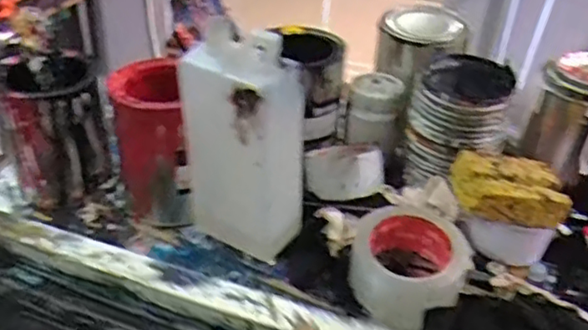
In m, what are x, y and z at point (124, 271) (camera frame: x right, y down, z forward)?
(-0.139, 0.088, 0.513)

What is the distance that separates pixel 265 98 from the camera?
50.6 cm

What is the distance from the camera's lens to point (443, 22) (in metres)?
0.746

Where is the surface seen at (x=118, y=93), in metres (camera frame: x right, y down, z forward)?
(-0.169, -0.069, 0.597)

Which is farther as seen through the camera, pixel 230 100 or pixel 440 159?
pixel 440 159

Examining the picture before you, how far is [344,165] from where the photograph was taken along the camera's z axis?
2.131 feet

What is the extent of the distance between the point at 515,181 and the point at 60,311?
0.430 metres

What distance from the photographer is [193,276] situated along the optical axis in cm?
50.1

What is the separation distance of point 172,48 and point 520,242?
425 mm

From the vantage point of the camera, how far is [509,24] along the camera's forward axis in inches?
79.13

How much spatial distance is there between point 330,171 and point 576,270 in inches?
10.32

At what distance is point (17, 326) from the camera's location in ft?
1.684

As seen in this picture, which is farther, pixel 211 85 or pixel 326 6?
pixel 326 6

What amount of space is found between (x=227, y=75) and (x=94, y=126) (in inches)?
8.62

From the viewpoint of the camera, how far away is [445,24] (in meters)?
0.743

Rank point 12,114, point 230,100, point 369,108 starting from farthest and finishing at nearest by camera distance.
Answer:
point 369,108
point 12,114
point 230,100

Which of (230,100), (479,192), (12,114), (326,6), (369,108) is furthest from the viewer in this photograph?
(326,6)

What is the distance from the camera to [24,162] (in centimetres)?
66.0

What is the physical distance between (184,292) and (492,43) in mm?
1882

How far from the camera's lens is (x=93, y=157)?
68.1cm

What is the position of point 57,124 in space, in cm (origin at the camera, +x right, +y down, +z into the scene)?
(-24.1, -4.2, 63.4)

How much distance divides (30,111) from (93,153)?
3.25 inches

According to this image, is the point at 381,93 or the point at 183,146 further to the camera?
the point at 381,93
